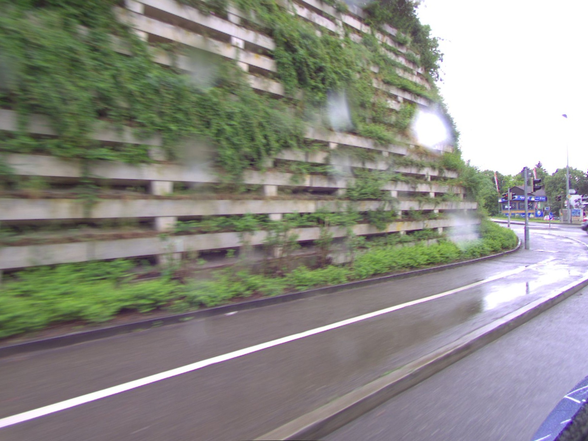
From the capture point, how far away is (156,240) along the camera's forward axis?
18.7 feet

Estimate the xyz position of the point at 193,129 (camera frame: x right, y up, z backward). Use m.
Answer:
(-1.78, 1.55, -6.40)

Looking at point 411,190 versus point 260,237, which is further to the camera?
point 411,190

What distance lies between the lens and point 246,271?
6.70 metres

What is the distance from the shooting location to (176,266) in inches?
211

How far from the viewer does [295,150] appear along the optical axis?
329 inches

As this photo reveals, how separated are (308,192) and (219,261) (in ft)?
9.42

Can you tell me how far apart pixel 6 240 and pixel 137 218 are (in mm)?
1774

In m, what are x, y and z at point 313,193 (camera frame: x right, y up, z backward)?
(0.48, 0.63, -8.90)

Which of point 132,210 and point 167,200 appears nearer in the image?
point 132,210

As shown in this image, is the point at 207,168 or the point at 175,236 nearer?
the point at 175,236

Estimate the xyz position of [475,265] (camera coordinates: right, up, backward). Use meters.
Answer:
(4.96, -1.18, -10.14)

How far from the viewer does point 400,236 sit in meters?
10.5

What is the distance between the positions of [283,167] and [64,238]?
4381 mm

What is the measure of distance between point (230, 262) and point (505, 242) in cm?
1185

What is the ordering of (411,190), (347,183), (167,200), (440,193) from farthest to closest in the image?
(440,193) > (411,190) > (347,183) > (167,200)

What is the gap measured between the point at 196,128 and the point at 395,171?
669cm

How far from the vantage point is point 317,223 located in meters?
8.36

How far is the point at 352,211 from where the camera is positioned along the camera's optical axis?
30.3 ft

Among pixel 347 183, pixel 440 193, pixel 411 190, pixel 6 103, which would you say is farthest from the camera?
pixel 440 193

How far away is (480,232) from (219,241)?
11407mm

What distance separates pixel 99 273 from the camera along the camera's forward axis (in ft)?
16.9

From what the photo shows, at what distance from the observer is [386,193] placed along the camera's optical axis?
10246 mm
